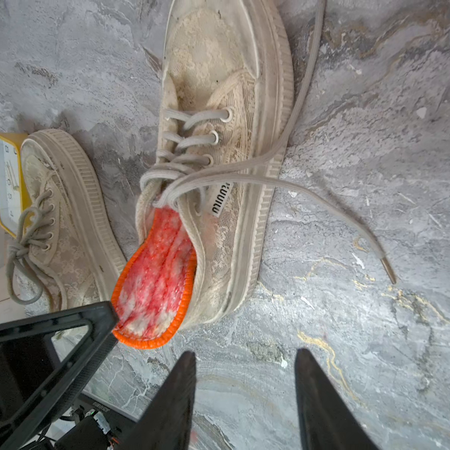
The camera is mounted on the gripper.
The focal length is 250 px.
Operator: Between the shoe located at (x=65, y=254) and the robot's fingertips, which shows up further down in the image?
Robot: The robot's fingertips are further down in the image.
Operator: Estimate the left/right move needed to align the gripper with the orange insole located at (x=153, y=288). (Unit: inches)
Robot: Roughly 2.6 inches left for the orange insole located at (x=153, y=288).
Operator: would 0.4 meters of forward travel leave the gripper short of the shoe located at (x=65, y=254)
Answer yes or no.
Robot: no
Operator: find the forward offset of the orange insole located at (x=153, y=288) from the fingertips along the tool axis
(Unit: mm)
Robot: The orange insole located at (x=153, y=288): 72 millimeters.
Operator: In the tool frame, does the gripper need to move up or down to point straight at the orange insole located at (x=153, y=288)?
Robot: In the end effector's frame, pointing straight at the orange insole located at (x=153, y=288) requires the gripper to move down.
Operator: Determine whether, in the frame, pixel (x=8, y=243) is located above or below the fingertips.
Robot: In the frame, pixel (x=8, y=243) is above the fingertips.
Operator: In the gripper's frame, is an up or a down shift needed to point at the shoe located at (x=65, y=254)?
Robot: In the end effector's frame, pointing straight at the shoe located at (x=65, y=254) requires the gripper to move down.
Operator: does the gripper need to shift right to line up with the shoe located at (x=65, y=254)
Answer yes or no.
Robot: no
